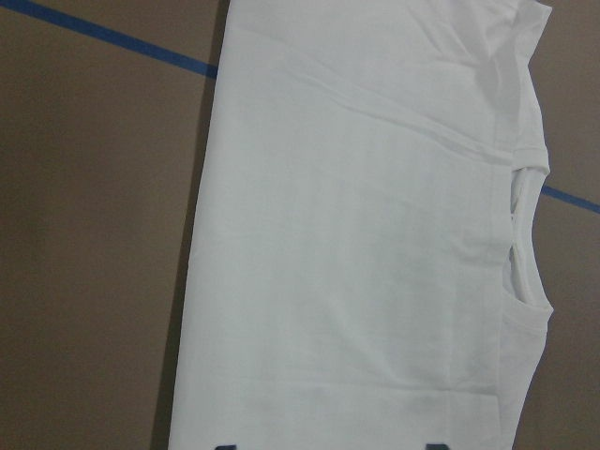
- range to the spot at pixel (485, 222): 43 centimetres
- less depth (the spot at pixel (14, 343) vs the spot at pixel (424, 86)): the spot at pixel (14, 343)
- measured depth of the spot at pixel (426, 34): 42 centimetres
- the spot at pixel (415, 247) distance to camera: 39 centimetres
